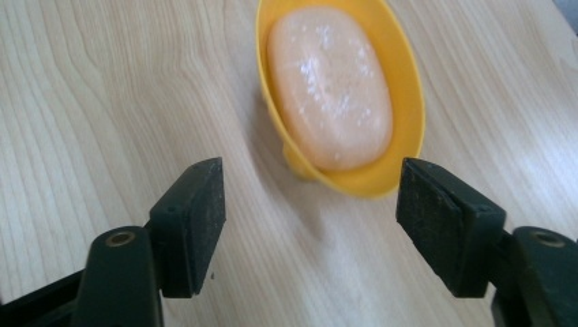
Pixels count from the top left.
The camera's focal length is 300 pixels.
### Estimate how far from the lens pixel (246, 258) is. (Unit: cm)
Roughly 16.6 cm.

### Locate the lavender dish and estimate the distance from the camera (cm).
I don't see the lavender dish anywhere in the frame.

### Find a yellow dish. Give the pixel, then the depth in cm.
(409, 102), 14.3 cm

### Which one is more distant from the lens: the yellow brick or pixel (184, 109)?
I can't find the yellow brick in this picture.

